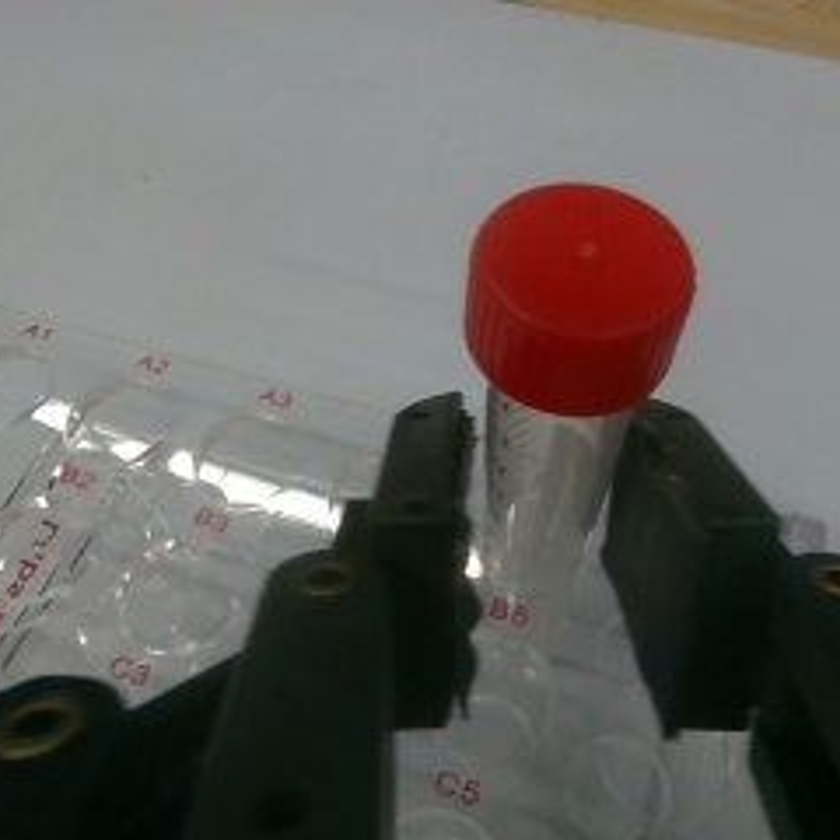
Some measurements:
The real width of the smooth red plastic cap at 582,257 is roughly 1.6 cm.
Along the camera's viewing axis, the smooth red plastic cap at 582,257 is 5.6 cm out.
